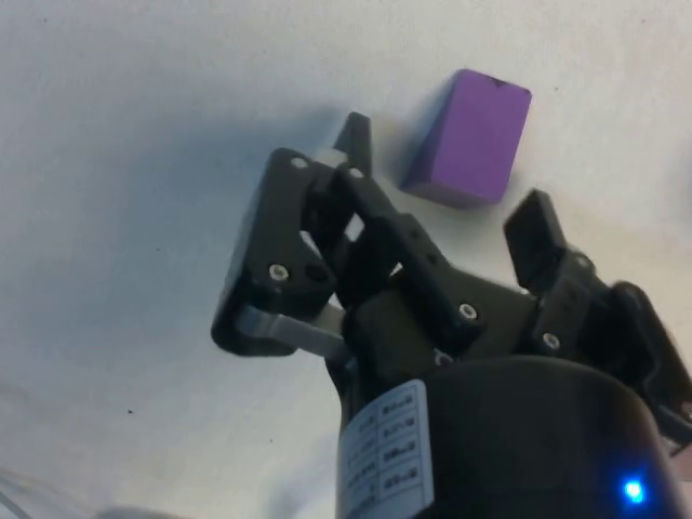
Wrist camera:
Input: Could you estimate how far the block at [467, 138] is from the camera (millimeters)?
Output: The block at [467, 138] sits about 236 mm away.
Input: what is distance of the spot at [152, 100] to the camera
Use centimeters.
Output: Approximately 25.3 cm.
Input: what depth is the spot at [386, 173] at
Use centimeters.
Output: Roughly 27.1 cm.
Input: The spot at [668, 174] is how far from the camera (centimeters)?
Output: That's 26.6 cm.
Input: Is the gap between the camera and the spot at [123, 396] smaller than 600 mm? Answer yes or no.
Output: Yes.
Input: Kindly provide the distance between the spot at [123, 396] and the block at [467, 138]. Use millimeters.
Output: About 265 mm apart.
